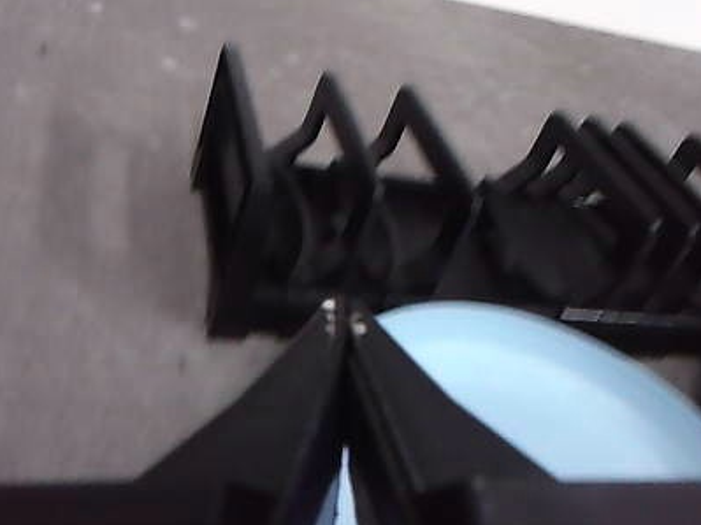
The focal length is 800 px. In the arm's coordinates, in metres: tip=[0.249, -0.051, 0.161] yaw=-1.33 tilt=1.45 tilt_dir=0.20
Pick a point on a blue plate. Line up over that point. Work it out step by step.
Blue plate: pixel (542, 387)
Spot straight below the gripper: below the image
Gap right in the image ≈ 0.136 m
Gap up in the image ≈ 0.168 m
Image right, in the arm's axes = (cos(yaw), sin(yaw)) = (cos(-1.33), sin(-1.33)) = (0.238, -0.971)
Image up, in the arm's axes = (-sin(yaw), cos(yaw)) = (0.971, 0.238)
Move = gap right × image right + gap up × image up = 0.136 × (0.238, -0.971) + 0.168 × (0.971, 0.238) = (0.195, -0.092) m
New position = tip + move = (0.249, -0.051) + (0.195, -0.092) = (0.444, -0.143) m
Distance to move = √(0.195² + (-0.092)²) = 0.216 m
Already lined up (within 0.02 m)? 0.216 ≥ 0.02, so no
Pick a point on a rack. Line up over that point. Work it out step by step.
Rack: pixel (506, 229)
Spot straight below the gripper: below the image
Gap right in the image ≈ 0.133 m
Gap up in the image ≈ 0.273 m
Image right, in the arm's axes = (cos(yaw), sin(yaw)) = (cos(-1.33), sin(-1.33)) = (0.238, -0.971)
Image up, in the arm's axes = (-sin(yaw), cos(yaw)) = (0.971, 0.238)
Move = gap right × image right + gap up × image up = 0.133 × (0.238, -0.971) + 0.273 × (0.971, 0.238) = (0.297, -0.064) m
New position = tip + move = (0.249, -0.051) + (0.297, -0.064) = (0.546, -0.115) m
Distance to move = √(0.297² + (-0.064)²) = 0.304 m
Already lined up (within 0.02 m)? 0.304 ≥ 0.02, so no
